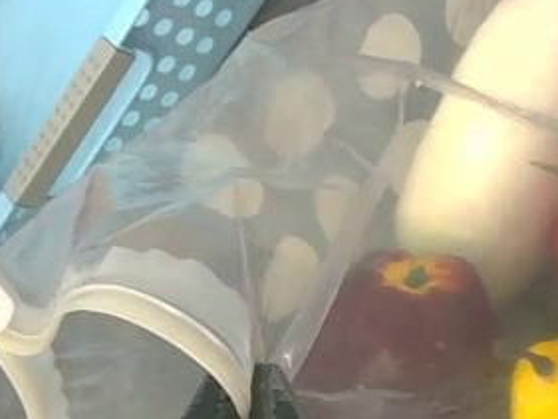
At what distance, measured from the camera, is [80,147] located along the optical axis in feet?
1.175

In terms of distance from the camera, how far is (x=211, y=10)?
0.372 meters

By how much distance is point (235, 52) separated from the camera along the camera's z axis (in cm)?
40.3

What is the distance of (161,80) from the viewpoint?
0.377 metres
